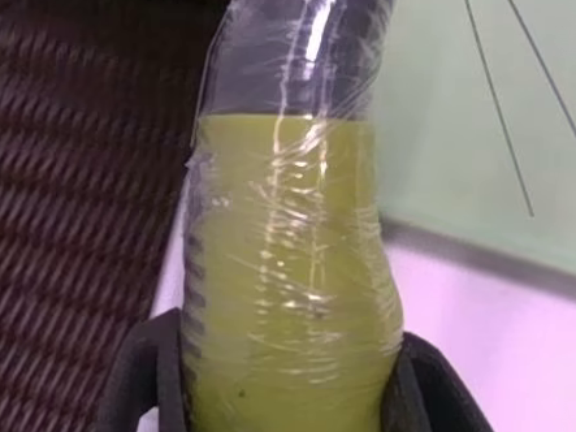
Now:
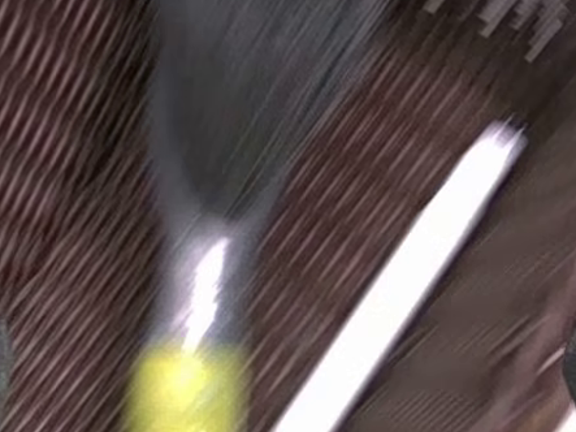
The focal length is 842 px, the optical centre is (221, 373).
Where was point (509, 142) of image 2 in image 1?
hidden
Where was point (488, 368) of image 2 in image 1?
hidden
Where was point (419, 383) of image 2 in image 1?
hidden
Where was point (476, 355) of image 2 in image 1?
hidden
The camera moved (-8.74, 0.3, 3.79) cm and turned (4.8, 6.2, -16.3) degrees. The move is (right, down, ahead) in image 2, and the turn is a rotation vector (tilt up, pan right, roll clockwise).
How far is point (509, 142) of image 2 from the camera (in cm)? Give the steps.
Same point in image 1: hidden, so can't triangulate
Depth ≈ 27.8 cm
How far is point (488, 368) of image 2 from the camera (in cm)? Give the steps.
Same point in image 1: hidden, so can't triangulate
Depth ≈ 18.9 cm
